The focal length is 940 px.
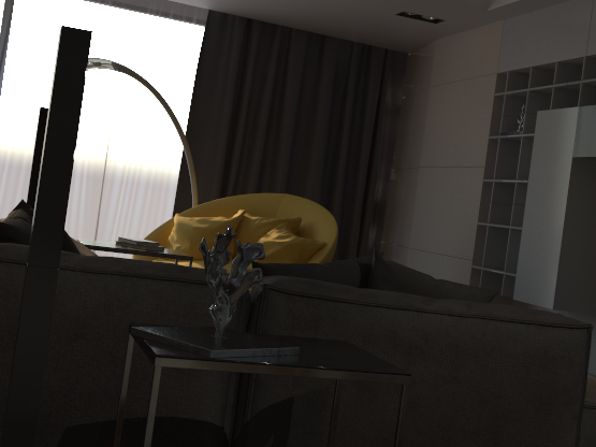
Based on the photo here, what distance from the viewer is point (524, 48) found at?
258 inches

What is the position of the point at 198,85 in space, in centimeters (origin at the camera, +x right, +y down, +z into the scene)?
(-87, -121, 828)

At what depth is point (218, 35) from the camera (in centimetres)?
834

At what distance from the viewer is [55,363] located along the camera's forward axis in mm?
2627

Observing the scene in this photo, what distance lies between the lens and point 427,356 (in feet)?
9.13

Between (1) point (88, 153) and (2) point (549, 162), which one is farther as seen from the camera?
(1) point (88, 153)

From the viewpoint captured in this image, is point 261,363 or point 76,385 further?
point 76,385

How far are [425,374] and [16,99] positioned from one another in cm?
613

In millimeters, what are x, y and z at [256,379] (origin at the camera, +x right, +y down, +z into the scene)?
(-120, 450, 2748)

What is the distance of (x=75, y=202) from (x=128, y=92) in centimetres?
108

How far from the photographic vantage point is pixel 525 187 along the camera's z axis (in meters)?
6.46

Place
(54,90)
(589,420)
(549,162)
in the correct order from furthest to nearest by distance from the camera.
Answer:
1. (549,162)
2. (589,420)
3. (54,90)

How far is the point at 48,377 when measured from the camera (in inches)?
103

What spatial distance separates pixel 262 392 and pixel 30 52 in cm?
612

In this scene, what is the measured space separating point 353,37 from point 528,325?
5.92 m

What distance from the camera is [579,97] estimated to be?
19.1ft

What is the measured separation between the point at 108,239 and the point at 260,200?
1.81 m

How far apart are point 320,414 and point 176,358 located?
2.61 ft

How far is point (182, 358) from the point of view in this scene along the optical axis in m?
2.05

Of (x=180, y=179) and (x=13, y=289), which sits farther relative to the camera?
(x=180, y=179)

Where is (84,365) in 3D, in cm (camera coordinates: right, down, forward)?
(-58, 39, 264)

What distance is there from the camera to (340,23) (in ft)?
25.9

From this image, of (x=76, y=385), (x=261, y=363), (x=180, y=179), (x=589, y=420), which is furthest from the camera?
(x=180, y=179)
